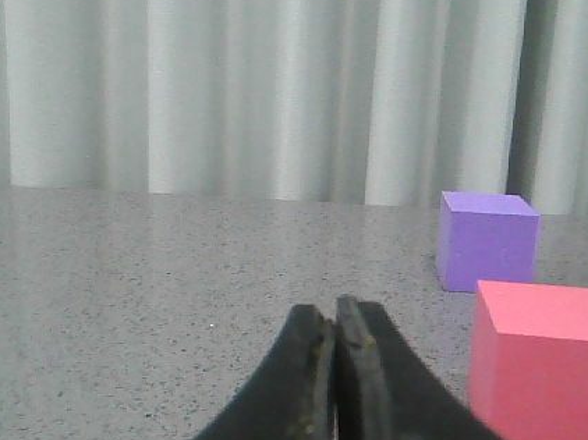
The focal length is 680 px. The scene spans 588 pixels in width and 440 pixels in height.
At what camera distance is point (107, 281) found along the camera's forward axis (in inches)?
19.27

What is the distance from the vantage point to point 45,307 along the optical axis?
44.5 cm

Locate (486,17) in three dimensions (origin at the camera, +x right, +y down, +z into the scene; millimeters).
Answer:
(192, -202, 666)

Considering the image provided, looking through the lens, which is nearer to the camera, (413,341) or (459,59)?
(413,341)

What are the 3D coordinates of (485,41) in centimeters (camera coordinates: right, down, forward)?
(19.2, -18.0, 67.2)

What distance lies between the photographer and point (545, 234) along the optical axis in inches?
24.77

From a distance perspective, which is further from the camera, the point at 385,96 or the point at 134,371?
the point at 385,96

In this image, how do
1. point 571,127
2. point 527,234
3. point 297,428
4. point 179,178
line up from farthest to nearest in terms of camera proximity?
point 179,178, point 571,127, point 527,234, point 297,428

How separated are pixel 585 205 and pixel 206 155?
41.2 cm

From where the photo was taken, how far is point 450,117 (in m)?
0.71

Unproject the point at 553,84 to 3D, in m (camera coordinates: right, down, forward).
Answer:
(0.262, -0.137, 0.674)

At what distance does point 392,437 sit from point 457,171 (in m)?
0.67

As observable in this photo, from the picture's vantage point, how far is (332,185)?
2.465 feet

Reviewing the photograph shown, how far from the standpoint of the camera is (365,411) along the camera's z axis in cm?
9.0

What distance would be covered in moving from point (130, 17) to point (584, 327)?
0.57m

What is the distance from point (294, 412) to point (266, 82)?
649mm

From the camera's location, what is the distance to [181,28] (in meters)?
0.69

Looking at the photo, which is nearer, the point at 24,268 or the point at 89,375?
the point at 89,375

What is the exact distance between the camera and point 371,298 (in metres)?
0.47

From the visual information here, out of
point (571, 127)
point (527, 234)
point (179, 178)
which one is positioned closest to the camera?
point (527, 234)

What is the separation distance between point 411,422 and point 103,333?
357 mm

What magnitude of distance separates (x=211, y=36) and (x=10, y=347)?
416mm

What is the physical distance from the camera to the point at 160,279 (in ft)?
1.62
